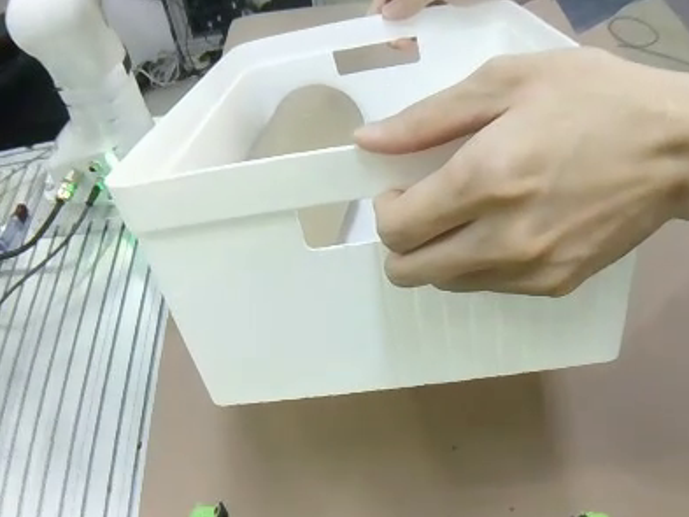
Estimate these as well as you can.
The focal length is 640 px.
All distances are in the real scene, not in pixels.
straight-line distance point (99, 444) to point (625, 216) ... 67.6 cm
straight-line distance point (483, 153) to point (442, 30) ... 38.2 cm
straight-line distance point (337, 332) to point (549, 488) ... 26.8 cm
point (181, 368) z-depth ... 58.8 cm
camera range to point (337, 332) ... 33.1 cm
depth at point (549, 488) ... 47.2 cm
